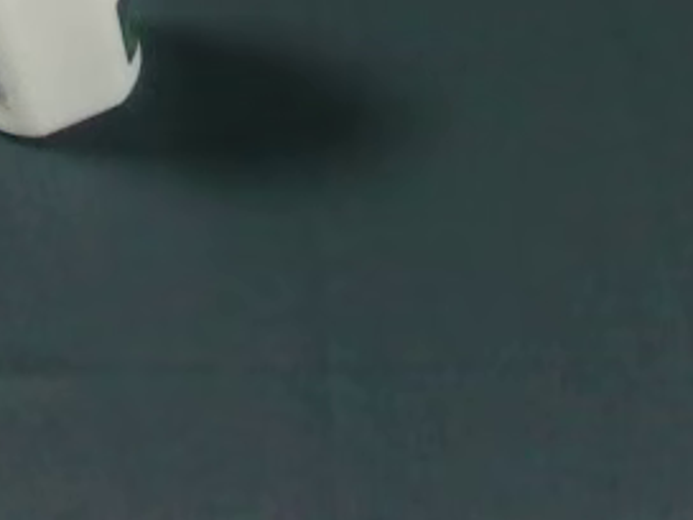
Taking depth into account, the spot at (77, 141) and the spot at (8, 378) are 0.09 metres apart.
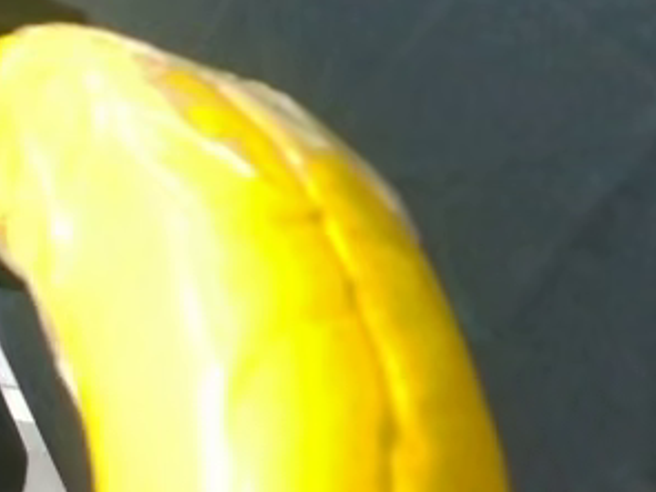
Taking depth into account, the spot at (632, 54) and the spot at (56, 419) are 0.27 metres apart.
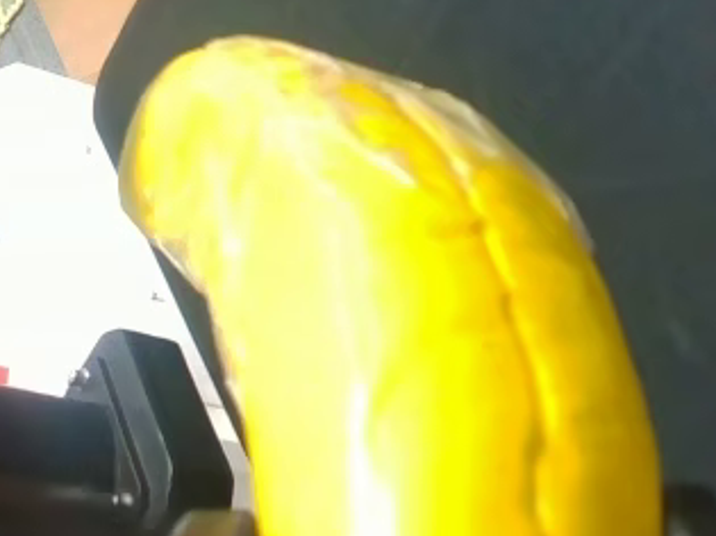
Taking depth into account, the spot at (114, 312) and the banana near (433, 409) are 1.08 metres apart.
